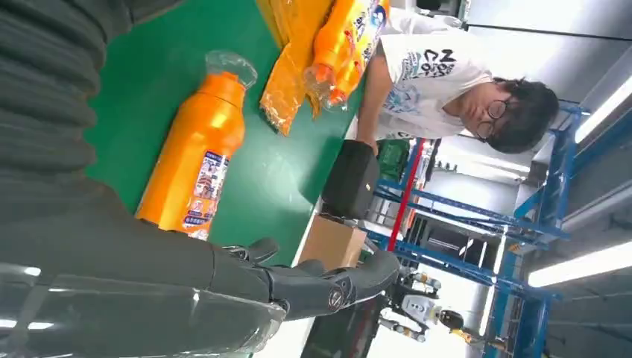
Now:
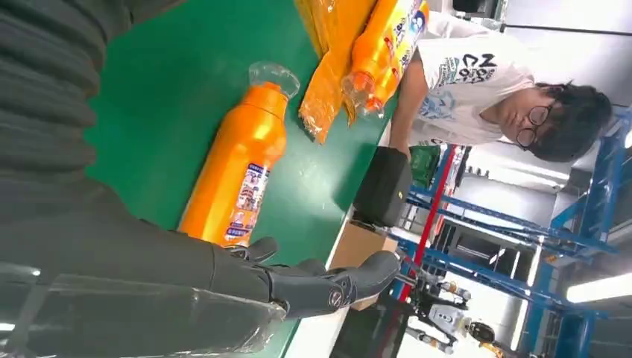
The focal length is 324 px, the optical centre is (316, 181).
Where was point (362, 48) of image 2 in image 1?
[323, 41]
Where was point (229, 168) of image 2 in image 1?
[186, 156]
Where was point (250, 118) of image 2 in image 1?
[207, 107]
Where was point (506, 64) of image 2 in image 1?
[465, 60]
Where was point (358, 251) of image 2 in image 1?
[328, 245]
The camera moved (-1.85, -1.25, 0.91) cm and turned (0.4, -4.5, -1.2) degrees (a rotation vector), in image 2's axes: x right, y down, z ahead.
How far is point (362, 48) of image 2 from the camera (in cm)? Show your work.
Match in image 1: (323, 41)
Lens distortion: small
Corrected for the turn = (323, 41) rotated by (-0.4, 4.5, 1.2) degrees = (351, 43)
Shift in x = 351 - 362 = -11 px
Pixels from centre = 351 - 316 = 35 px
Depth = (focal length · move right - pixels from centre · move ahead) / shift = (324 · (-1.85) - 35 · 0.91) / (-11) = (-599.4 - 31.85) / (-11) = -631.25 / (-11) = 57.4 cm
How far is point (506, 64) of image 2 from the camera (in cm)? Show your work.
Match in image 1: (465, 60)
Lens distortion: small
Corrected for the turn = (465, 60) rotated by (-0.4, 4.5, 1.2) degrees = (499, 61)
Shift in x = 499 - 506 = -7 px, too small to triangulate
Depth ≈ 98.3 cm
